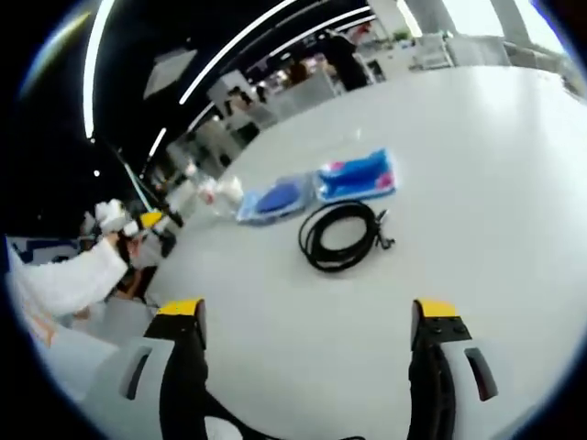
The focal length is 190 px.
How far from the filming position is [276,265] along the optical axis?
28.9 centimetres

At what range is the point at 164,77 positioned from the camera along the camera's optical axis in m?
1.998

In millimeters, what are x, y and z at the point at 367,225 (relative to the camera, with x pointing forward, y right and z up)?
(233, 78, -14)

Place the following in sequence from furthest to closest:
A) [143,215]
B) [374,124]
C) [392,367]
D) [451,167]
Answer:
[374,124]
[143,215]
[451,167]
[392,367]

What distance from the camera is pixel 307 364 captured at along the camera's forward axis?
16.0cm

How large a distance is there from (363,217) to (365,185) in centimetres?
7.1

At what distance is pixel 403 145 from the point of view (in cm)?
32.5

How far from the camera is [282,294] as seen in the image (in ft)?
0.801

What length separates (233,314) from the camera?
260mm

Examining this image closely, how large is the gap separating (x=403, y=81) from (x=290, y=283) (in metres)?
0.883

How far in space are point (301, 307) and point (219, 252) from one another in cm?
27.3

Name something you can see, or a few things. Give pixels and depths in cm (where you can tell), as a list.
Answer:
- packet [357, 175]: 30.6 cm
- worktop [477, 183]
- cable [341, 235]

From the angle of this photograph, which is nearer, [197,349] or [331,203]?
[197,349]

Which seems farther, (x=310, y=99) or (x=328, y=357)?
(x=310, y=99)

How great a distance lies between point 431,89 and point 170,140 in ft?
16.442

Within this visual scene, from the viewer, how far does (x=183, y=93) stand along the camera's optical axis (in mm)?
3107

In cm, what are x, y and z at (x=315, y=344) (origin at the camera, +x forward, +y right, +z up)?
(17.4, 1.1, -13.9)

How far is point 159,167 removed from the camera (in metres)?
3.690
